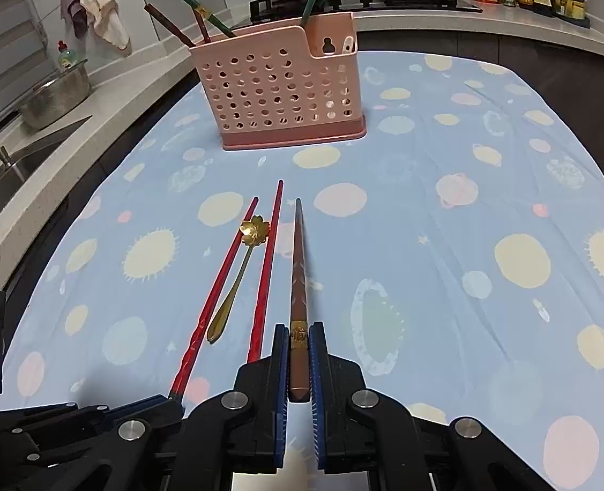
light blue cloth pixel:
(x=459, y=242)
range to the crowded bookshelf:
Crowded bookshelf not found
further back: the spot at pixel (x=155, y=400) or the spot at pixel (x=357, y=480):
The spot at pixel (x=155, y=400)
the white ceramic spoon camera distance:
No white ceramic spoon in this image
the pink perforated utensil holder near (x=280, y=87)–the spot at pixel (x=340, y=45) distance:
94 millimeters
